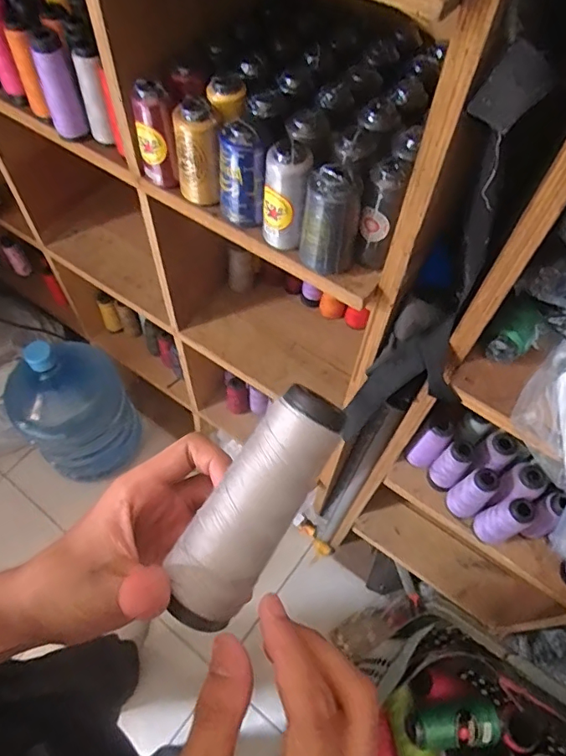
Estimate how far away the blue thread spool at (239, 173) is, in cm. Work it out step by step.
Edge pixels: (241, 119), (243, 228)
Real span ≈ 11.5 cm
Apparent span = √((243 − 241)² + (228 − 119)²) = 109 px
Focal length ≈ 500 px
Distance from the camera = focal length × real span / apparent span = 500 × 11.5 / 109 = 52.8 cm
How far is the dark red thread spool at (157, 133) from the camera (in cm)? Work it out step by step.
Edge pixels: (149, 80), (160, 187)
Real span ≈ 11.9 cm
Apparent span = √((160 − 149)² + (187 − 80)²) = 108 px
Distance from the camera = focal length × real span / apparent span = 500 × 11.9 / 108 = 55.1 cm
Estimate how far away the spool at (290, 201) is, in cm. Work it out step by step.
Edge pixels: (289, 138), (281, 251)
Real span ≈ 11.7 cm
Apparent span = √((289 − 281)² + (251 − 138)²) = 113 px
Distance from the camera = focal length × real span / apparent span = 500 × 11.7 / 113 = 51.8 cm
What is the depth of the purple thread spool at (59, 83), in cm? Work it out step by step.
Edge pixels: (42, 26), (76, 140)
Real span ≈ 14.1 cm
Apparent span = √((76 − 42)² + (140 − 26)²) = 119 px
Distance from the camera = focal length × real span / apparent span = 500 × 14.1 / 119 = 59.2 cm
